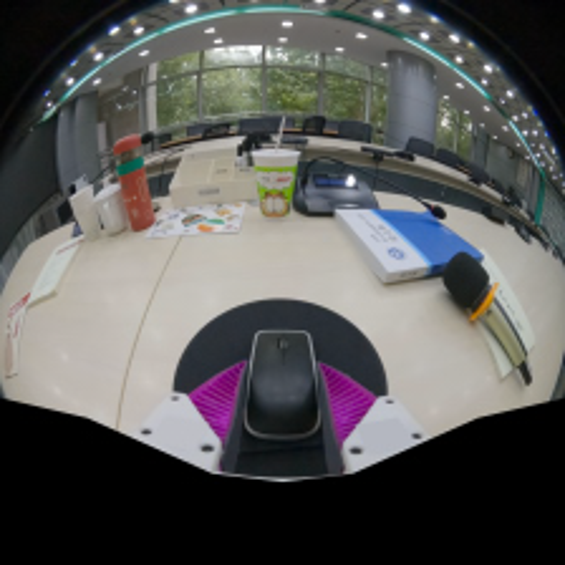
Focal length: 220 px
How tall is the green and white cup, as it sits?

It stands 0.134 m high.

